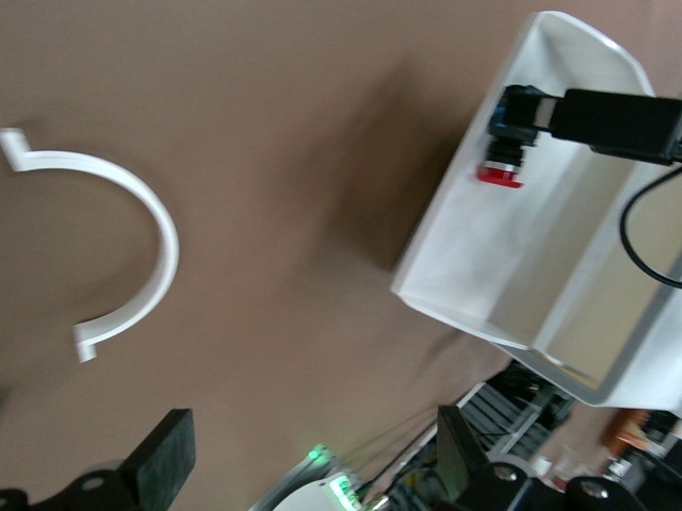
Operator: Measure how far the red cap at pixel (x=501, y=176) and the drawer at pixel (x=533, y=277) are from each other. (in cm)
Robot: 12.7
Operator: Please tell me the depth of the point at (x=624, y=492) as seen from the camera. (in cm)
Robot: 9.4
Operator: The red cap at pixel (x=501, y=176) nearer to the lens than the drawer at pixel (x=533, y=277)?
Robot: yes
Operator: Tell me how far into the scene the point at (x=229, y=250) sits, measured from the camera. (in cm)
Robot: 41.4
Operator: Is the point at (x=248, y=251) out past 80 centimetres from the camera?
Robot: no
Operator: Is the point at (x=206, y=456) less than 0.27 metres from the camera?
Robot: no
